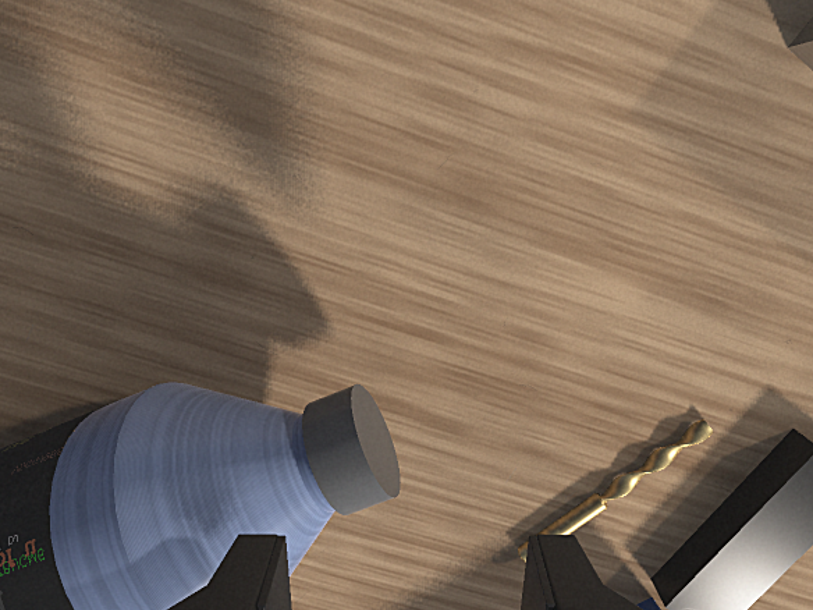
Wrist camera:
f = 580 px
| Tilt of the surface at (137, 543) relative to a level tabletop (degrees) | 38 deg |
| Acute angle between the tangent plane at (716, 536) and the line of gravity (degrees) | 0 deg |
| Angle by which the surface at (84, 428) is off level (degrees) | 79 deg |
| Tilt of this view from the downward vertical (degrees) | 15 deg |
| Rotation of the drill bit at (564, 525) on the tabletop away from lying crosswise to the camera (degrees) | 41 deg |
